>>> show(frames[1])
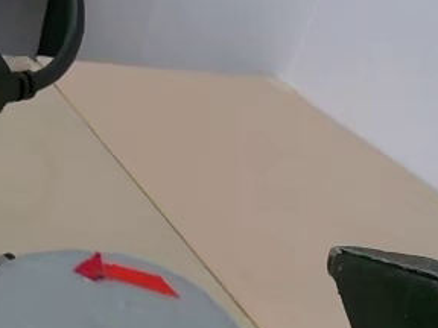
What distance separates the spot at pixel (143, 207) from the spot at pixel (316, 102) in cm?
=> 44.1 cm
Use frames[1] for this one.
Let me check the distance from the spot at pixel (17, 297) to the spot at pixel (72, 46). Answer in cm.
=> 12.0 cm
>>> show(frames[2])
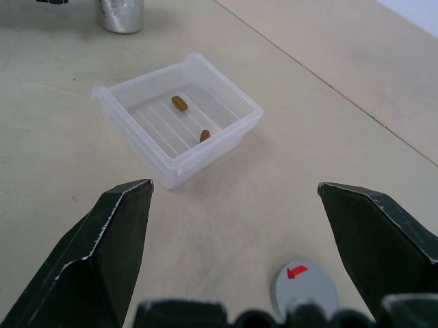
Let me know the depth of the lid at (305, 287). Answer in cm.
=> 19.8 cm
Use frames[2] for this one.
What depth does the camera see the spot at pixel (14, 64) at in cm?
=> 25.3 cm
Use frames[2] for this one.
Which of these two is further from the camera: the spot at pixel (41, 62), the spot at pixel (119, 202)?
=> The spot at pixel (41, 62)
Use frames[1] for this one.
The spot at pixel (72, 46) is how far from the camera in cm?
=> 18.9 cm
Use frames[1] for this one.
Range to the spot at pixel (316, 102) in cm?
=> 87.2 cm
